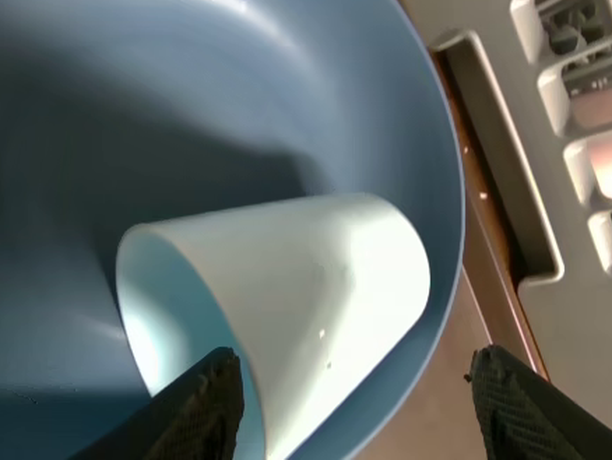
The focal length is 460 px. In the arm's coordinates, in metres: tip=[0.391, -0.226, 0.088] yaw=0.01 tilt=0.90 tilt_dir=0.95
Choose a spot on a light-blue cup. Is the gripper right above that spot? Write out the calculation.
Light-blue cup: at (309, 292)
Going straight down, the gripper lands at: (307, 362)
Gap right in the image ≈ 0.002 m
Gap up in the image ≈ 0.017 m
Image right, in the arm's axes = (cos(yaw), sin(yaw)) = (cos(0.01), sin(0.01)) = (1.000, 0.010)
Image up, in the arm's axes = (-sin(yaw), cos(yaw)) = (-0.010, 1.000)
Move = gap right × image right + gap up × image up = 0.002 × (1.000, 0.010) + 0.017 × (-0.010, 1.000) = (0.002, 0.017) m
New position = tip + move = (0.391, -0.226) + (0.002, 0.017) = (0.393, -0.209) m
Length of the move = √(0.002² + 0.017²) = 0.017 m
Lined up (within 0.02 m)? 0.017 < 0.02, so yes
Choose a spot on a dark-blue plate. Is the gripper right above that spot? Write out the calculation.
Dark-blue plate: at (113, 95)
Going straight down, the gripper lands at: (307, 362)
Gap right in the image ≈ -0.039 m
Gap up in the image ≈ 0.087 m
Image right, in the arm's axes = (cos(yaw), sin(yaw)) = (cos(0.01), sin(0.01)) = (1.000, 0.010)
Image up, in the arm's axes = (-sin(yaw), cos(yaw)) = (-0.010, 1.000)
Move = gap right × image right + gap up × image up = -0.039 × (1.000, 0.010) + 0.087 × (-0.010, 1.000) = (-0.040, 0.087) m
New position = tip + move = (0.391, -0.226) + (-0.040, 0.087) = (0.351, -0.139) m
Length of the move = √((-0.040)² + 0.087²) = 0.096 m
Lined up (within 0.02 m)? 0.096 ≥ 0.02, so no
